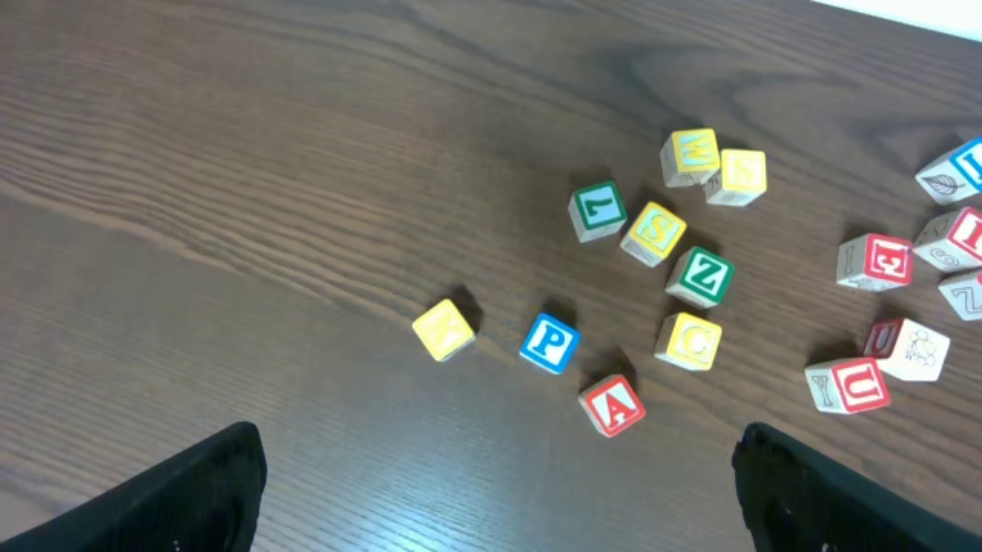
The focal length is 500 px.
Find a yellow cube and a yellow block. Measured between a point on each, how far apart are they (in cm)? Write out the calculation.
Yellow cube: pixel (441, 328), depth ≈ 32.7 cm
Yellow block: pixel (694, 143), depth ≈ 34.7 cm
Difference across the image ≈ 21.6 cm
Depth difference = 34.7 − 32.7 = 2.0 cm
Total distance = √(difference across the image² + depth difference²) = √(21.6² + 2.0²) = 21.7 cm
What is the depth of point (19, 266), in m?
0.376
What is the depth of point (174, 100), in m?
0.401
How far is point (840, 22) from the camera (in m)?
0.398
